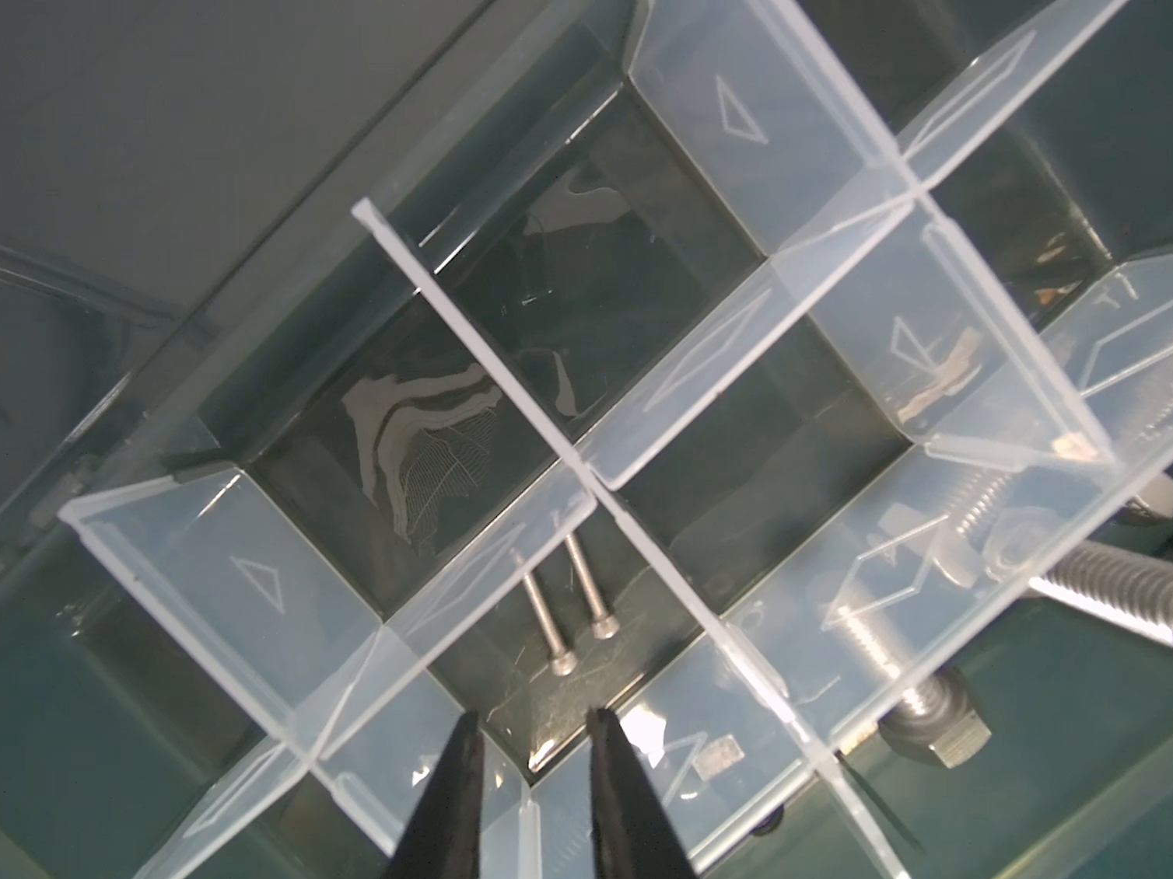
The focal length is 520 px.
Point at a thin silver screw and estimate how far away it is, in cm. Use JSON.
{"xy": [1137, 600], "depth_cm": 11.3}
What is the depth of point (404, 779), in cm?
11.5
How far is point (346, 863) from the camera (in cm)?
16.1
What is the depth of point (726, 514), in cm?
14.8
